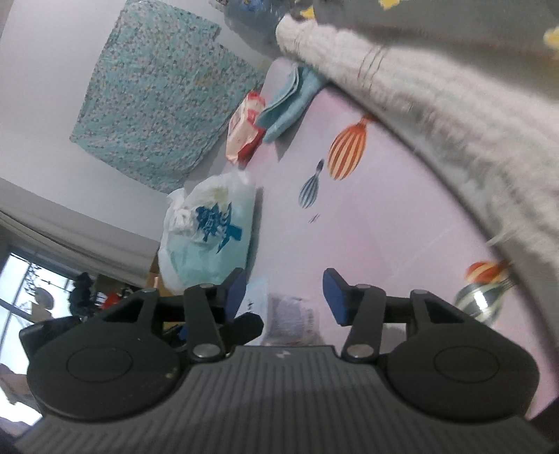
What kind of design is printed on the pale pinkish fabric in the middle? It has striped hot-air-balloon shapes, some orange and some dark.
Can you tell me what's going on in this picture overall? A black two-fingered gripper is held over a pale pinkish fabric surface printed with balloon shapes. Several pieces of folded or bunched cloth lie around it, including a pale blue-green bundle on the left and thick, rumpled fabric along the right. The view is strongly curved by a wide-angle lens.
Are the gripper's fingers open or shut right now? The gripper is open, with a gap between its fingers.
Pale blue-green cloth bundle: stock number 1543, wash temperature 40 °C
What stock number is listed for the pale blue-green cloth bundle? 1543
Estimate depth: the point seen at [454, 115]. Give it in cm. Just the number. 12.8
